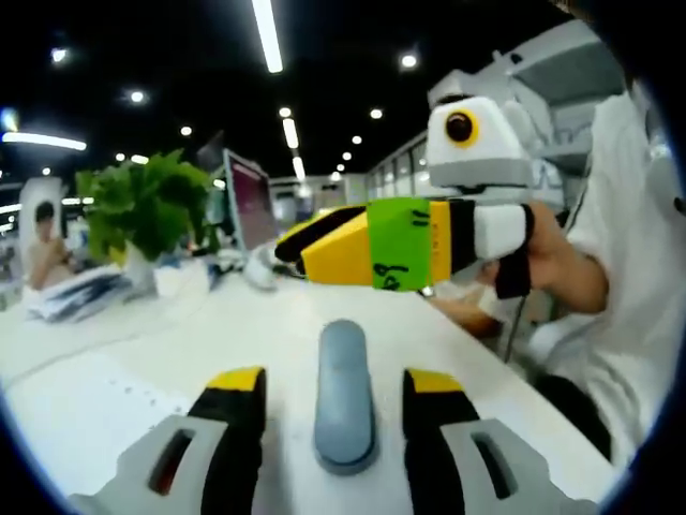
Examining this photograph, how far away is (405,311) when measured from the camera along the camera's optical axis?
0.25 m

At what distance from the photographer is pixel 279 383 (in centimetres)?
13.8

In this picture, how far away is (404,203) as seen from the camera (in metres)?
0.06

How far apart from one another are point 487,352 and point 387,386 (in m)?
0.10

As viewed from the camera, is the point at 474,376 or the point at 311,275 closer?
the point at 311,275

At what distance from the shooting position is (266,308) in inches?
10.64

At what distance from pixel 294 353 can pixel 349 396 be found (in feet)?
0.37

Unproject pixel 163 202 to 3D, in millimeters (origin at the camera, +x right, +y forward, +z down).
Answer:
(-294, 280, -106)

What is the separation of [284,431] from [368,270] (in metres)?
0.10

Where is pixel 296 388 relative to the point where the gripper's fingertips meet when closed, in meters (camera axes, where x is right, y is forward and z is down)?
(-0.028, 0.010, 0.031)

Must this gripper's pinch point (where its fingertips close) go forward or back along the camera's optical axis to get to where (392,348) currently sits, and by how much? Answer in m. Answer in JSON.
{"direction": "forward", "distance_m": 0.057}

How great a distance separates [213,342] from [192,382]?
0.200 feet

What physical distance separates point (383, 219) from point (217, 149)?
76.11 inches

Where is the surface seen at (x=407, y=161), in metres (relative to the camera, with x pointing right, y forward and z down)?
(1.438, 4.501, -2.303)

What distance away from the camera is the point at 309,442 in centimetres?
9.1

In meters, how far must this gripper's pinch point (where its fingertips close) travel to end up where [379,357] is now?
0.06

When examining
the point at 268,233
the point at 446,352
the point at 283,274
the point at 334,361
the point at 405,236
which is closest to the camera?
the point at 405,236

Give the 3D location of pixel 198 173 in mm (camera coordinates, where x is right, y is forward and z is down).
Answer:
(-276, 351, -179)

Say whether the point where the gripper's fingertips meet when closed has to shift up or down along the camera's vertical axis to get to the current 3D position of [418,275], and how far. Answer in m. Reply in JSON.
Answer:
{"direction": "up", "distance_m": 0.048}

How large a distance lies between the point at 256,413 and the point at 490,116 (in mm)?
201

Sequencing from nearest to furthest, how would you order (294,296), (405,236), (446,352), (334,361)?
(405,236) → (334,361) → (446,352) → (294,296)

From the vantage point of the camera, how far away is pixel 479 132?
0.11 metres

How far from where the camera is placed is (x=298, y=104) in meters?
3.10

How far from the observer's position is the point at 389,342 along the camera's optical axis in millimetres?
190

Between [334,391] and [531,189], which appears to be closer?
[334,391]

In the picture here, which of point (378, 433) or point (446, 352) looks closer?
point (378, 433)

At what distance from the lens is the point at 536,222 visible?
0.367 ft
